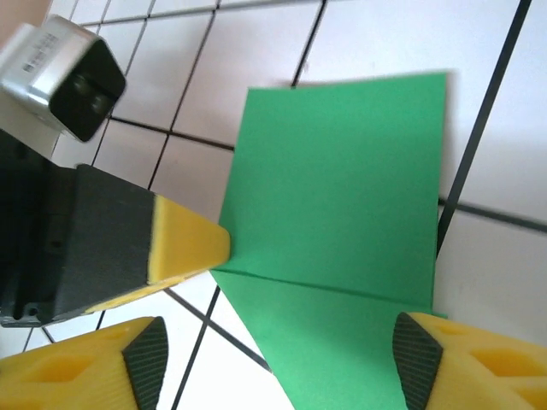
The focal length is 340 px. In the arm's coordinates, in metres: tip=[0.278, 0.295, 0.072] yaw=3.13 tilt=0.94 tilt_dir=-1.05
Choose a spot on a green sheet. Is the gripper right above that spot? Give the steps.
Green sheet: at (329, 215)
Where the gripper would land: (354, 326)
Error right in the picture ≈ -0.008 m
Error up in the picture ≈ 0.047 m
Picture right, in the arm's axes = (cos(yaw), sin(yaw)) = (cos(3.13), sin(3.13)) = (-1.000, 0.012)
Picture up, in the arm's axes = (-sin(yaw), cos(yaw)) = (-0.012, -1.000)
Move = error right × picture right + error up × picture up = -0.008 × (-1.000, 0.012) + 0.047 × (-0.012, -1.000) = (0.007, -0.047) m
Target = tip + move = (0.278, 0.295) + (0.007, -0.047) = (0.285, 0.248) m
Length of the move = √(0.007² + (-0.047)²) = 0.048 m
Lined up (within 0.02 m)? 0.048 ≥ 0.02, so no
